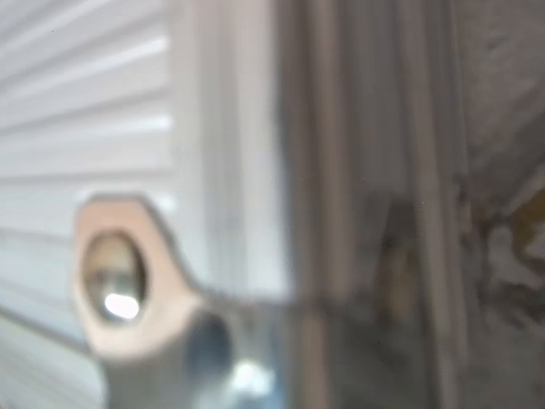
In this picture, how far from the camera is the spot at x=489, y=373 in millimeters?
Around 82 millimeters.
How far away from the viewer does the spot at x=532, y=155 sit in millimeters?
That's 76 millimeters.
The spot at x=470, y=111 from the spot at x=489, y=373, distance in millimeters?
Looks like 39 millimeters.
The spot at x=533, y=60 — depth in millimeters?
The depth is 74 millimeters.
